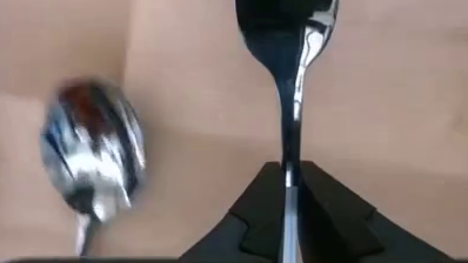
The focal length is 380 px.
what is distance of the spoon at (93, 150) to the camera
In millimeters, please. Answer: about 114 millimeters
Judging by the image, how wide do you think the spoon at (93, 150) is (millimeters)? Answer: about 31 millimeters
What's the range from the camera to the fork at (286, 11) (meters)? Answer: about 0.094 meters
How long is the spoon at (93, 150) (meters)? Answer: about 0.045 meters
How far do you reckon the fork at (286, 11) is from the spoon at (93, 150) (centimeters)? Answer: about 7.0 centimeters
